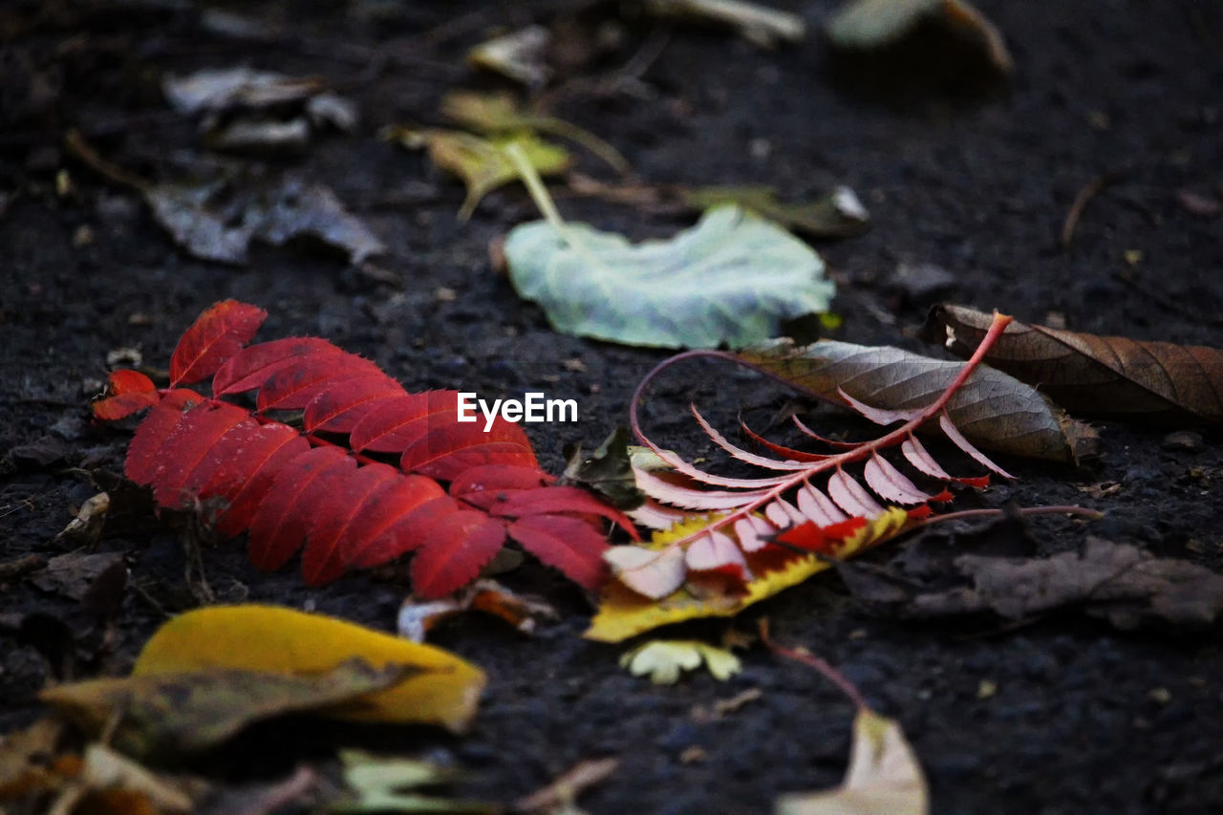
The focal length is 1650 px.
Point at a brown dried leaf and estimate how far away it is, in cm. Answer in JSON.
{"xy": [922, 384], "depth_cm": 44.5}
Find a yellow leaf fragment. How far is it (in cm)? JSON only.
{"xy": [318, 654], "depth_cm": 35.4}
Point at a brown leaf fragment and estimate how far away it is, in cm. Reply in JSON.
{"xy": [208, 704], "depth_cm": 33.6}
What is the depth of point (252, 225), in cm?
58.3
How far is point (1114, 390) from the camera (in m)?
0.455
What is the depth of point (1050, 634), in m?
0.375
